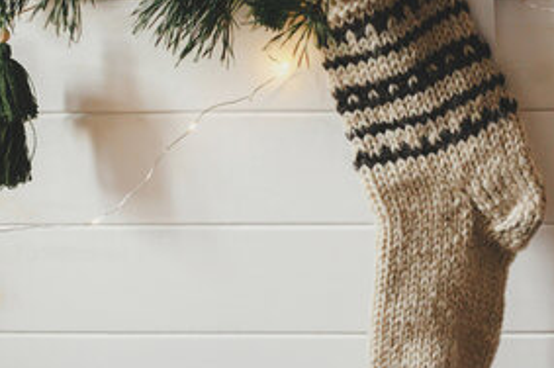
distance from camera to the green tassel on garland located at 6,124 ... 74.8 centimetres
